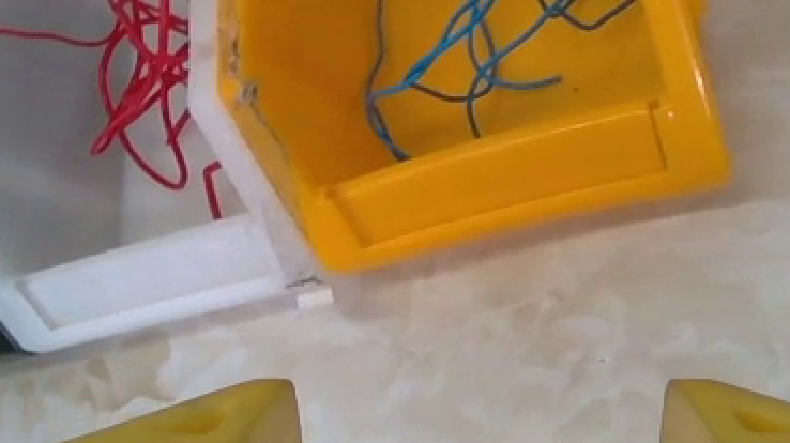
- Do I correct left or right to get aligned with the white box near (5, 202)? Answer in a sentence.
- The side of the gripper that the white box near (5, 202) is on is the left.
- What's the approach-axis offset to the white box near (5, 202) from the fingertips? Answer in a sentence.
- The fingertips would draw level with the white box near (5, 202) after a forward move of 171 millimetres.
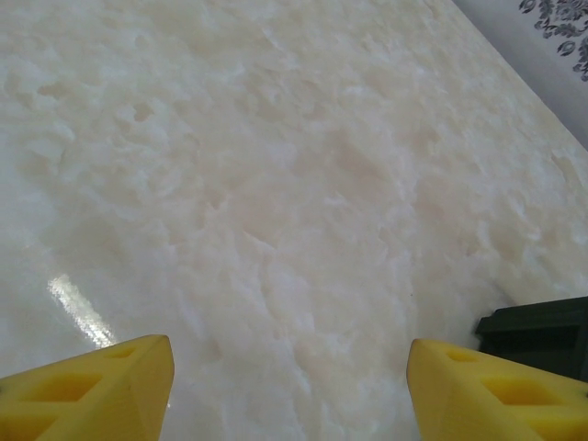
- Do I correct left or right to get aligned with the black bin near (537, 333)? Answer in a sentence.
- The side of the gripper that the black bin near (537, 333) is on is the right.
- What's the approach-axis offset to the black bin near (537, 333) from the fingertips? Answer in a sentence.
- The fingertips would draw level with the black bin near (537, 333) after a forward move of 93 millimetres.
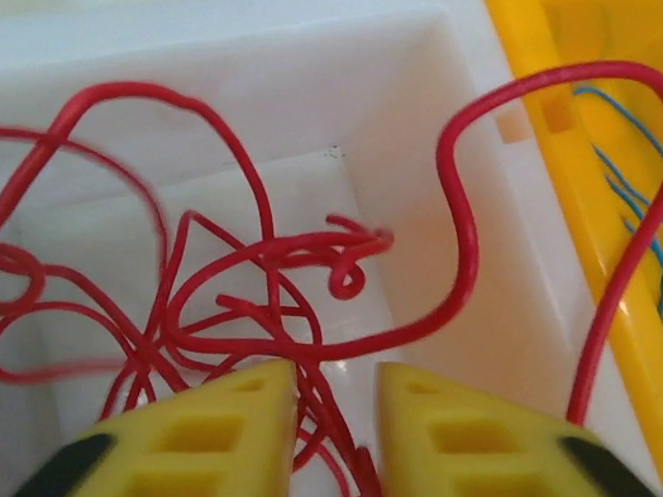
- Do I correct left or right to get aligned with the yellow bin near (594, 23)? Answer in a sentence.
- The side of the gripper that the yellow bin near (594, 23) is on is the right.
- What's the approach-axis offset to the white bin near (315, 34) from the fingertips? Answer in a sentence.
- The fingertips would draw level with the white bin near (315, 34) after a forward move of 25 millimetres.
